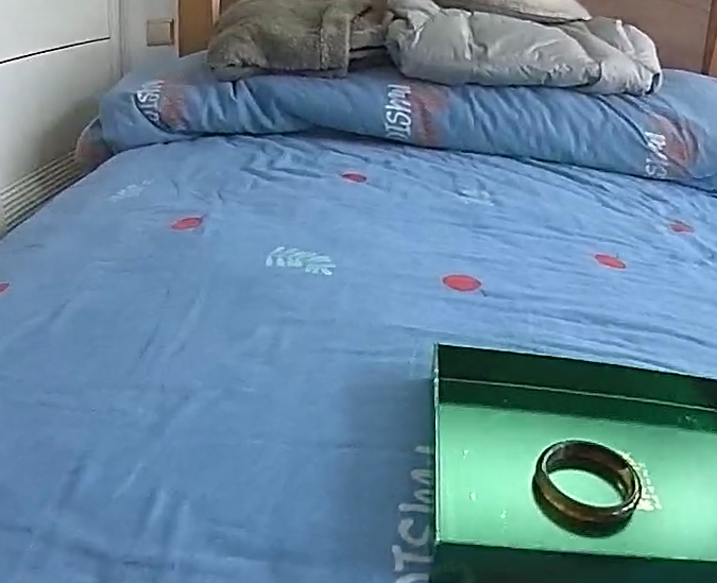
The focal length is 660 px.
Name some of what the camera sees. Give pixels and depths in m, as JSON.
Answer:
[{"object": "bedspread", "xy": [135, 417], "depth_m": 0.474}]

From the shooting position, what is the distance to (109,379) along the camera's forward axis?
1.717ft

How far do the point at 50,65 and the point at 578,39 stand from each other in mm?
1237

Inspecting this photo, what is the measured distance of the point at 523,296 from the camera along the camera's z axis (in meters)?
0.69

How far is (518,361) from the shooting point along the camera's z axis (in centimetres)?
51.5

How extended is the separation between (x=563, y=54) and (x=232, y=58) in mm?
665

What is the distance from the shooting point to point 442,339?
1.943 ft

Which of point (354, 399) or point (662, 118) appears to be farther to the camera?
point (662, 118)

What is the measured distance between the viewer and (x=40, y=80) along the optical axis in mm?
1439

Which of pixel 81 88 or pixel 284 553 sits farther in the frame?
pixel 81 88

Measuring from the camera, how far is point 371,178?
3.548ft

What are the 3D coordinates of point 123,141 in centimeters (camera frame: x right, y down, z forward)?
(-49.0, -34.2, 131.4)

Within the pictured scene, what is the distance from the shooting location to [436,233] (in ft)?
2.82

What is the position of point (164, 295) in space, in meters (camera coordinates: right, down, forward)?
(-0.202, -0.002, 0.665)

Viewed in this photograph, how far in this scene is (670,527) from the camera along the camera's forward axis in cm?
38.2

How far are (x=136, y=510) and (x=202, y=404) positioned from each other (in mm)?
118

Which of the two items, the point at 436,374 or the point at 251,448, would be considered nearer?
the point at 251,448

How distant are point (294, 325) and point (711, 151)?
3.651 feet
